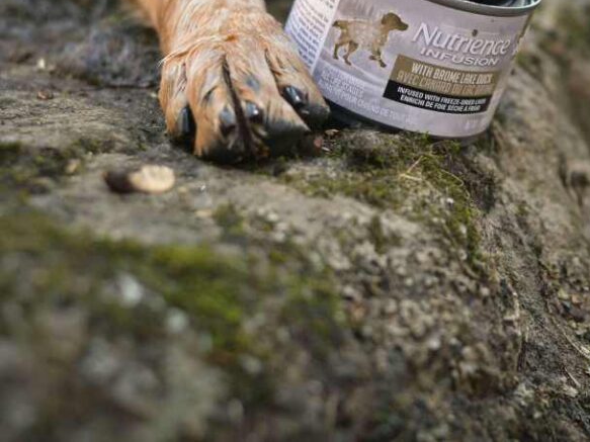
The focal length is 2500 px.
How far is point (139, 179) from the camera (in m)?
0.825
